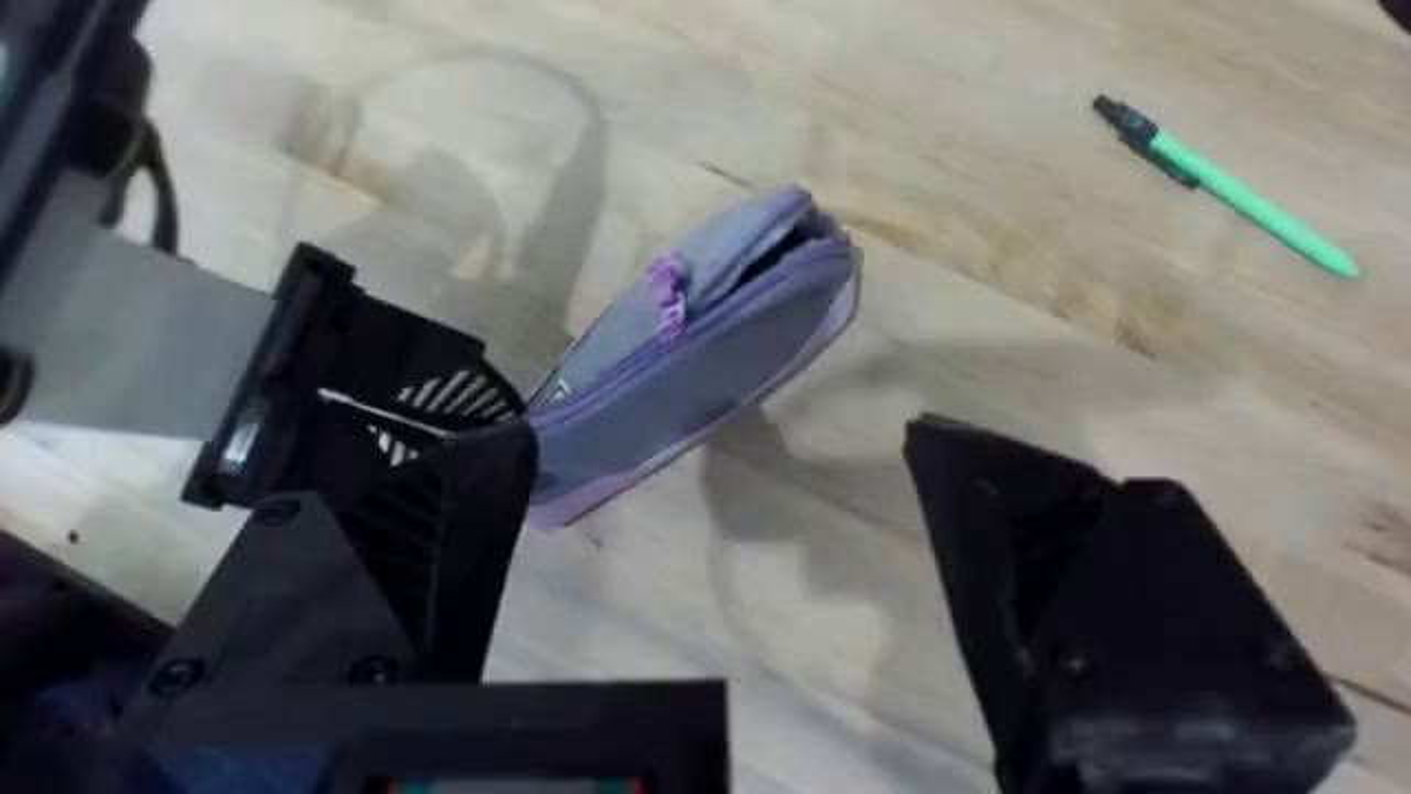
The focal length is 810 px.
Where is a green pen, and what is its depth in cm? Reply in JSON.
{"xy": [1154, 144], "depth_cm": 39.1}
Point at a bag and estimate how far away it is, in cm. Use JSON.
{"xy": [737, 307], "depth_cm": 33.0}
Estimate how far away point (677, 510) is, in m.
0.437
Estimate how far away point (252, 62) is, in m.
0.478
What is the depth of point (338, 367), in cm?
31.2
